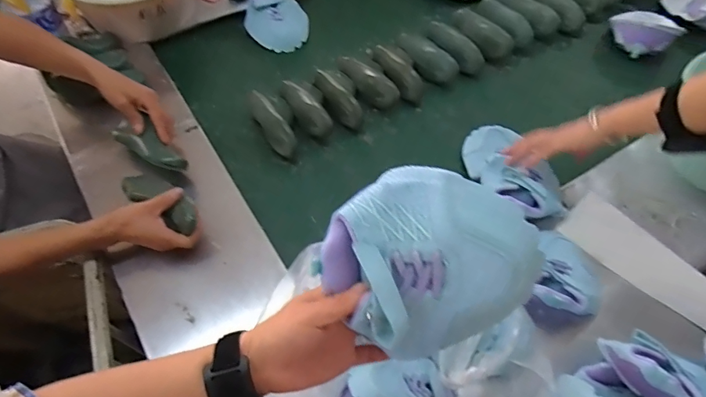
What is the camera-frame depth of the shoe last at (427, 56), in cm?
95.2
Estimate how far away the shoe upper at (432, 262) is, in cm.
33.8
